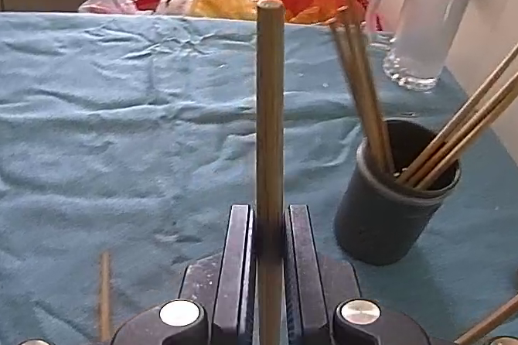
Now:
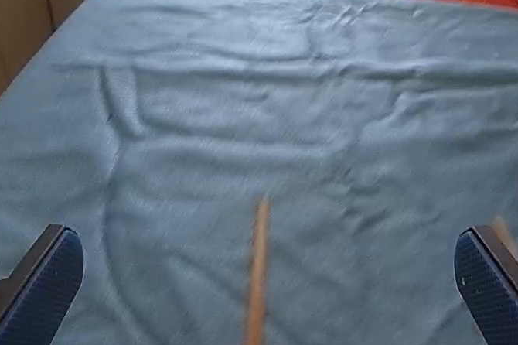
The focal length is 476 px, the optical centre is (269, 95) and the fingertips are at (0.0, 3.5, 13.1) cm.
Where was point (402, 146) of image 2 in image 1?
[225, 192]
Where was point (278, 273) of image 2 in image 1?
[121, 317]
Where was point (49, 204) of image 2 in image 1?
out of view
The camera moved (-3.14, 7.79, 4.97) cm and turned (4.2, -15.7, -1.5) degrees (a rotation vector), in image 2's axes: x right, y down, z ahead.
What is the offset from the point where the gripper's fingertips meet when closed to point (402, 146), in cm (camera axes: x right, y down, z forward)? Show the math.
Same point in image 1: (225, 192)
Lens distortion: small
With the camera's turn undone = (225, 192) rotated by (-4.2, 15.7, 1.5) degrees = (354, 231)
Parallax in y = 231 - 146 = 85 px
Pixels from centre = 231 - 95 = 136 px
Depth = (focal length × move down - pixels from centre × move ahead) / parallax = (476 × 7.79 - 136 × 4.97) / 85 = (3708.04 - 675.92) / 85 = 3032.12 / 85 = 35.7 cm
Right of the camera ≈ 10.2 cm
Down from the camera ≈ 3.9 cm
Offset = (right, down, depth) - fingertips = (10.2, 3.9, 35.7) - (0.0, 3.5, 13.1) = (10.2, 0.4, 22.6) cm
Between the fingers? no
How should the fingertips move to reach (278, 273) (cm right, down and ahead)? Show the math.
Same point in image 1: (121, 317)
Lens distortion: too large to triangulate
Depth ≈ 25.9 cm
Right of the camera ≈ 0.5 cm
Down from the camera ≈ 10.2 cm
Offset = (right, down, depth) - fingertips = (0.5, 10.2, 25.9) - (0.0, 3.5, 13.1) = (0.5, 6.7, 12.8) cm
Between the fingers? no
